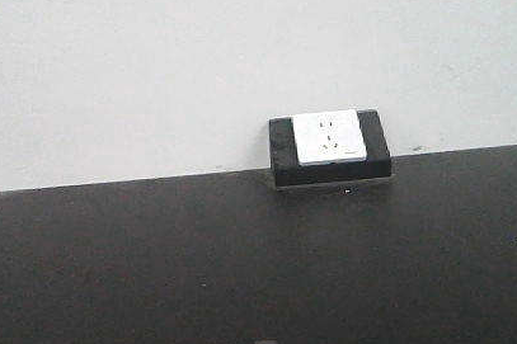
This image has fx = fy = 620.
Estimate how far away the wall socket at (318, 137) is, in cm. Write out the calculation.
Physical size ≈ 8.4 cm
Opposite edges: (295, 140), (361, 134)
Size in the image = √((361 − 295)² + (140 − 134)²) = 66 px
Distance = focal length × physical size ÷ size in the image = 620 × 8.4 ÷ 66 = 78.9 cm
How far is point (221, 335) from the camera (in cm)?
46.1
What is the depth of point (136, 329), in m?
0.481
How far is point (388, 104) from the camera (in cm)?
84.3
